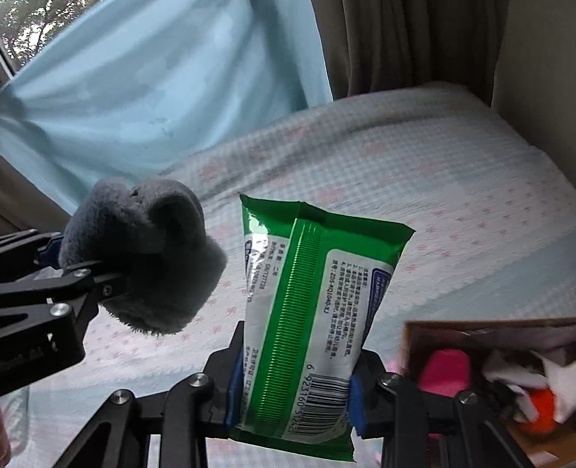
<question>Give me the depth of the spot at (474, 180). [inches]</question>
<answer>15.7 in</answer>
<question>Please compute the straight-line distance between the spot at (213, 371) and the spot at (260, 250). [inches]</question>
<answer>1.8 in</answer>
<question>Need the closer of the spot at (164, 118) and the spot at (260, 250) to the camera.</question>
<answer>the spot at (260, 250)</answer>
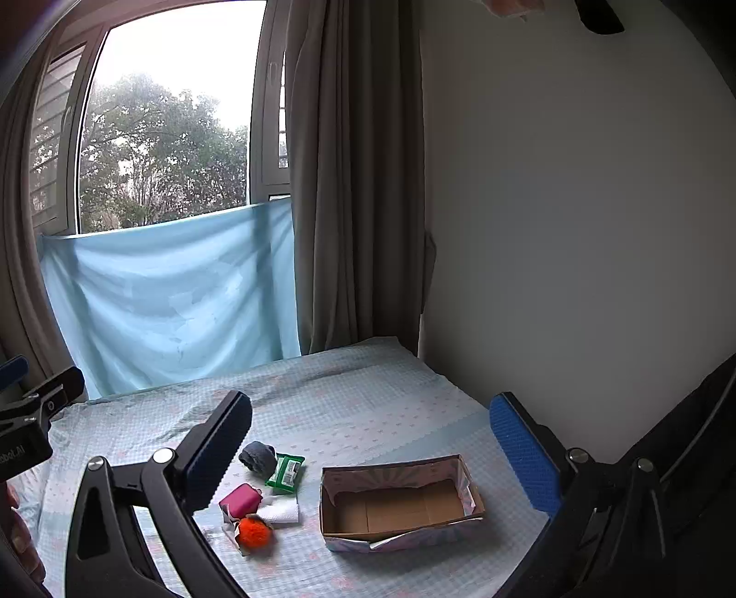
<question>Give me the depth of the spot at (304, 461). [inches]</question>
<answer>26.1 in</answer>
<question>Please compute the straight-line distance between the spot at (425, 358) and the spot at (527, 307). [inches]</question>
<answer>24.7 in</answer>
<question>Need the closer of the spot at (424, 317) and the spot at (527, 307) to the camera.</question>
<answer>the spot at (527, 307)</answer>
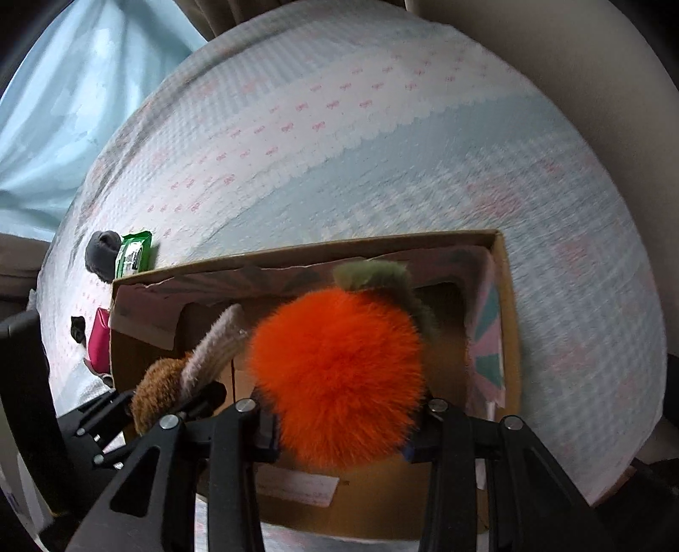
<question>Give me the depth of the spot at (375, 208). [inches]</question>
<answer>8.7 in</answer>
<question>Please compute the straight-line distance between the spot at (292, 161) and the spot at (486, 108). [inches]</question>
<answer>9.2 in</answer>
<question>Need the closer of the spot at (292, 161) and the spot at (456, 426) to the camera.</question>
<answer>the spot at (456, 426)</answer>
